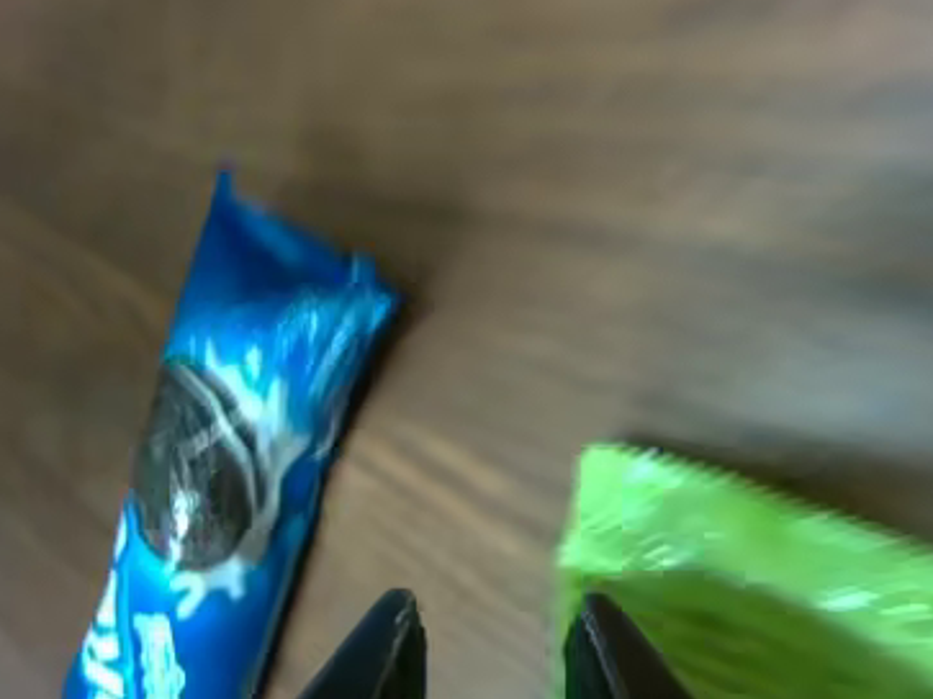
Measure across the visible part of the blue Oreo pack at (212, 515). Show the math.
Real size ≈ 4.2 cm
Edges: (132, 489), (303, 546)
Apparent size = √((303 - 132)² + (546 - 489)²) = 180 px
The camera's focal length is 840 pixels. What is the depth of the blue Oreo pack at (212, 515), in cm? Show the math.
Distance = focal length · real size / apparent size = 840 · 4.2 / 180 = 19.6 cm
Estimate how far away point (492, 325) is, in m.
0.195
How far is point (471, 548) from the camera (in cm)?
19.6
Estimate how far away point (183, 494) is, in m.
0.186
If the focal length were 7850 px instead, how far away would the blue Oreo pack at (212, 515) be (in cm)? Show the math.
Distance = focal length · real size / apparent size = 7850 · 4.2 / 180 = 183.2 cm
